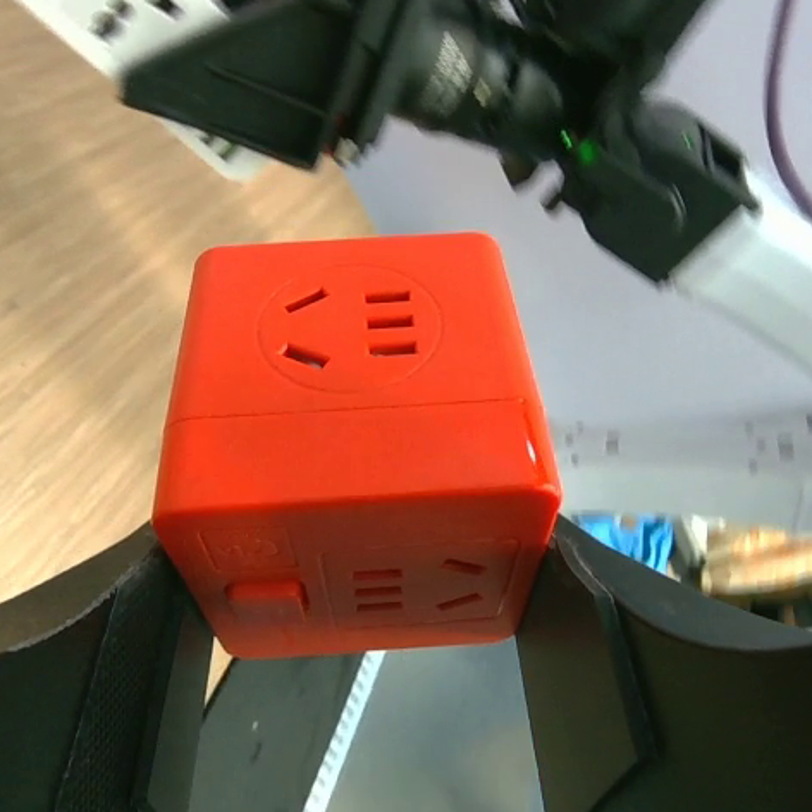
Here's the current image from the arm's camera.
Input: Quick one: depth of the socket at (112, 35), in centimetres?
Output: 24.9 centimetres
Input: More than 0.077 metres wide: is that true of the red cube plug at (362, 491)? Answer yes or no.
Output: no
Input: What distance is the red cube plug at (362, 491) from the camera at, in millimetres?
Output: 92 millimetres
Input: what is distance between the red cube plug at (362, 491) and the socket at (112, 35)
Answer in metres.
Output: 0.240 metres
